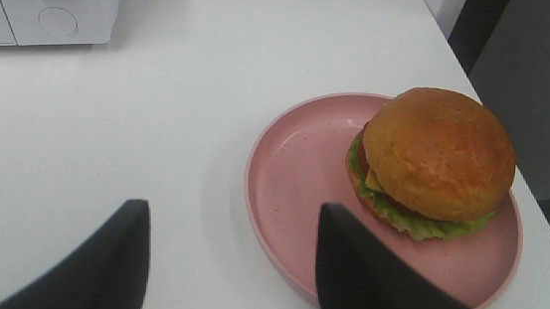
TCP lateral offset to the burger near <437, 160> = 0.14 m to the right
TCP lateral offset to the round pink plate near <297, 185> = 0.05 m to the right
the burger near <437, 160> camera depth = 0.33 m
